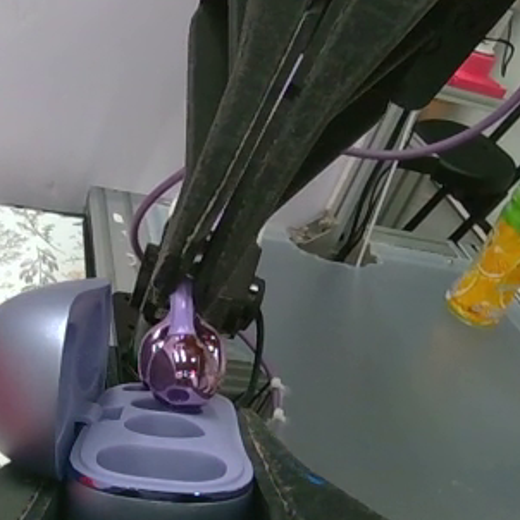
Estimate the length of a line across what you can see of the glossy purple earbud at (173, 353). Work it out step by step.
Real size ≈ 1.5 cm
Edge pixels: (140, 372), (214, 331)
Size in the image = √((214 − 140)² + (372 − 331)²) = 85 px
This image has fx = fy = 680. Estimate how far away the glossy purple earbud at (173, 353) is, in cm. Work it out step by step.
Depth = focal length × real size / size in the image = 680 × 1.5 / 85 = 12.0 cm
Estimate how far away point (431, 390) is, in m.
0.649
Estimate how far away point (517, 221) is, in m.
0.688
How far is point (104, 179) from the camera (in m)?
0.751
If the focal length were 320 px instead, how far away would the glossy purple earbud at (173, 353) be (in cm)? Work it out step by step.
Depth = focal length × real size / size in the image = 320 × 1.5 / 85 = 5.6 cm
